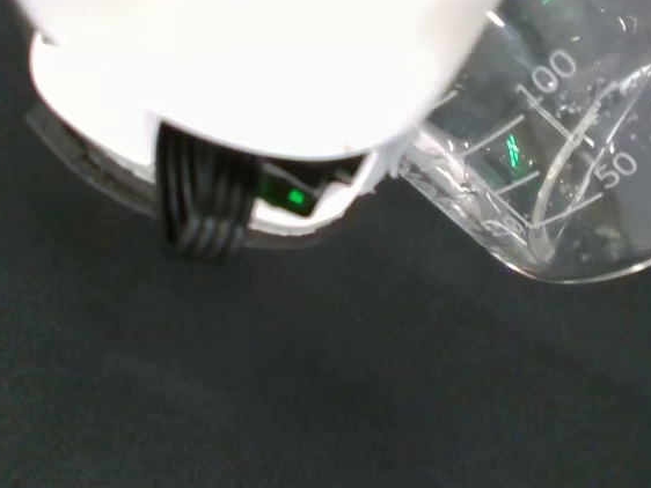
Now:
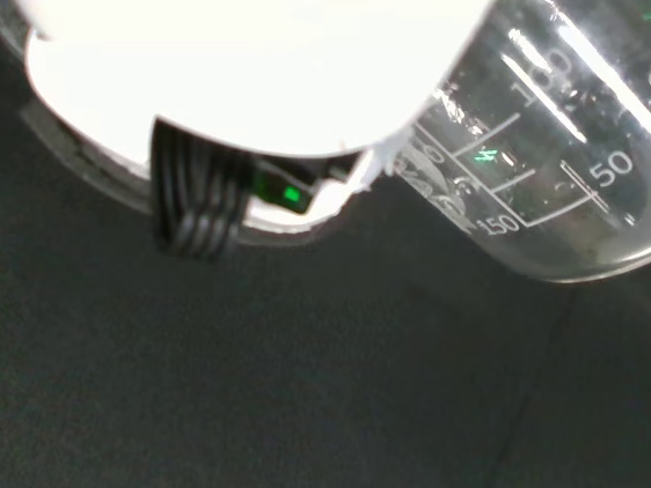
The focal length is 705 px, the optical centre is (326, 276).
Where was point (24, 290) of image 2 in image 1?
[95, 370]
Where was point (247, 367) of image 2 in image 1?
[343, 448]
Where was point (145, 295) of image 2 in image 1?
[221, 370]
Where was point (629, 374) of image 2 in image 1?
out of view
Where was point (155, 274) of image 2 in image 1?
[231, 346]
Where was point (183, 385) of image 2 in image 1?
[269, 471]
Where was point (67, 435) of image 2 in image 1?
out of view
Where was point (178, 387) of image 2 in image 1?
[264, 474]
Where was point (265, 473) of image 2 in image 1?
out of view
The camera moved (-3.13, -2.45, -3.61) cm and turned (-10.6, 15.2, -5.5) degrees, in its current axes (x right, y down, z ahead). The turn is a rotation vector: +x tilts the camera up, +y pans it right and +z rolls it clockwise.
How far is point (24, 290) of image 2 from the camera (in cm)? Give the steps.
Same point in image 1: (95, 370)
Lens distortion: small
Without the rotation = (95, 370) rotated by (10.6, -15.2, 5.5) degrees = (-139, 207)
Disparity in x = -139 − 24 = -163 px
Pixels from centre = -139 − 326 = -465 px
Depth = (focal length × move right − pixels from centre × move ahead) / disparity = (705 × (-3.13) − (-465) × (-3.61)) / (-163) = (-2206.65 − 1678.65) / (-163) = -3885.3 / (-163) = 23.8 cm
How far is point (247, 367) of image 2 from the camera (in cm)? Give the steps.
Same point in image 1: (343, 448)
Lens distortion: small
Without the rotation = (343, 448) rotated by (10.6, -15.2, 5.5) degrees = (144, 309)
Disparity in x = 144 − 247 = -103 px
Pixels from centre = 144 − 326 = -182 px
Depth = (focal length × move right − pixels from centre × move ahead) / disparity = (705 × (-3.13) − (-182) × (-3.61)) / (-103) = (-2206.65 − 657.02) / (-103) = -2863.67 / (-103) = 27.8 cm
